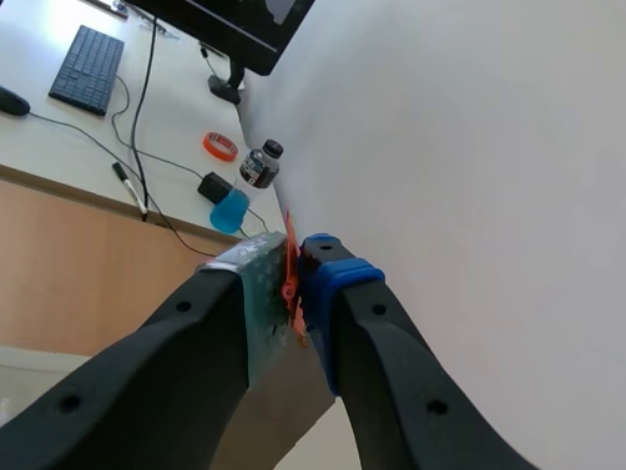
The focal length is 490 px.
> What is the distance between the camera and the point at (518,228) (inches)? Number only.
27
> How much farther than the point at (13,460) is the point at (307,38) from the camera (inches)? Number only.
53
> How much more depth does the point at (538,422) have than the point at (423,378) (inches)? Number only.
21
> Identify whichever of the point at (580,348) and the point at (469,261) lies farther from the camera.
point at (469,261)
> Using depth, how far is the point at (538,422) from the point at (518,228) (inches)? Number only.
11
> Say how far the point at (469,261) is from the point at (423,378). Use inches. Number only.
28
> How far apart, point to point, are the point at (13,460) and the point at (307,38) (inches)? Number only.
58
